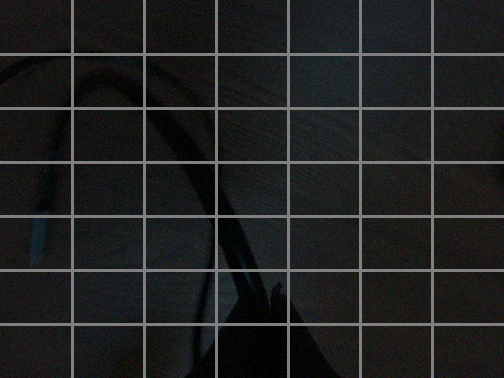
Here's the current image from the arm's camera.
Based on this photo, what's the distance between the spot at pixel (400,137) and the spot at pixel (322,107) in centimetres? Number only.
7
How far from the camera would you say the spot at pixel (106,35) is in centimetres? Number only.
24
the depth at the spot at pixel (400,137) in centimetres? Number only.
26
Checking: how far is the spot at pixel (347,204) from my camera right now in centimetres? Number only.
28
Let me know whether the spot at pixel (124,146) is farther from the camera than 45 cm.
No.
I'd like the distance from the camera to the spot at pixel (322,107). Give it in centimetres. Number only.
25
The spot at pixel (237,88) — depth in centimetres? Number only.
25
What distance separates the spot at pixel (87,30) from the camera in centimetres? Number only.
24
